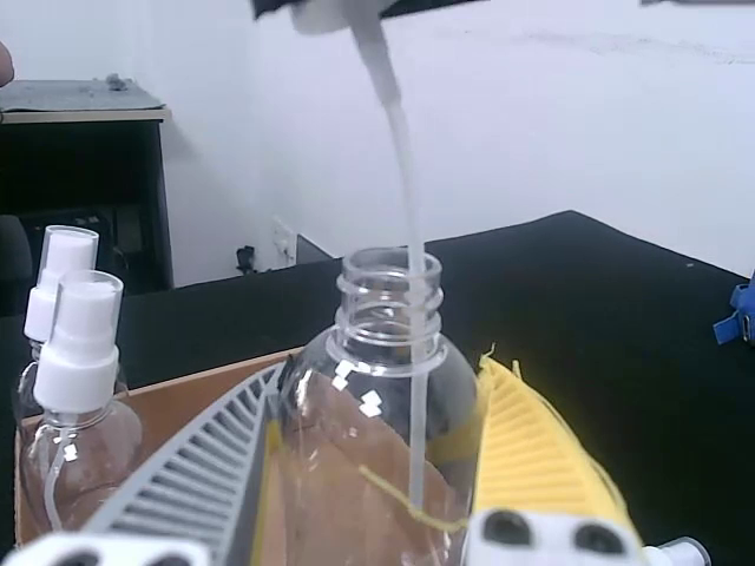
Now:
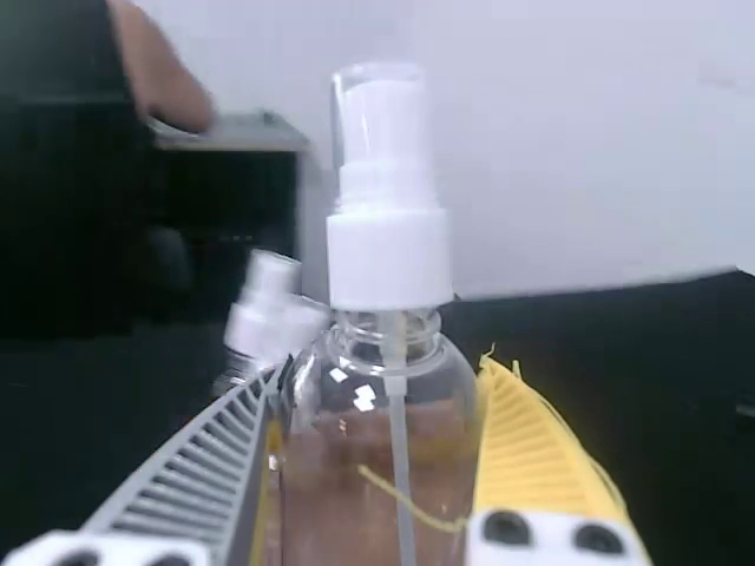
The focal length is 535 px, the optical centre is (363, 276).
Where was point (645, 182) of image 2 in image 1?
[492, 136]
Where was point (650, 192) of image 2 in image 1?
[497, 146]
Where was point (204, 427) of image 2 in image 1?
on the gripper
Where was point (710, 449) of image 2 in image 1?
[549, 374]
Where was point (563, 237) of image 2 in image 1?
[426, 194]
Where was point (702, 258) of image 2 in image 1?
[544, 204]
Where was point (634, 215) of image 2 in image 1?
[484, 168]
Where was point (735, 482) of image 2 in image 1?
[570, 400]
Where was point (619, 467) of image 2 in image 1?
hidden
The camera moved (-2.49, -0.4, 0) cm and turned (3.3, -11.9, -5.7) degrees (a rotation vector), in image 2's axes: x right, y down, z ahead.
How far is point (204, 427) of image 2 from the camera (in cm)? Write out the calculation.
Match in image 1: it moves with the camera, so can't triangulate
Estimated depth ≈ 10.1 cm
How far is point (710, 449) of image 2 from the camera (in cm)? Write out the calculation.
Match in image 1: (549, 374)
Lens distortion: small
With the camera's turn undone = (549, 374) rotated by (-3.3, 11.9, 5.7) degrees = (675, 444)
Parallax in x = 675 − 710 = -35 px
Pixels from centre = 675 − 363 = 312 px
Depth = (focal length × move right − pixels from centre × move ahead) ÷ parallax = (535 × (-2.49) − 312 × 0) ÷ (-35) = (-1332.15 − 0) ÷ (-35) = -1332.15 ÷ (-35) = 38.1 cm
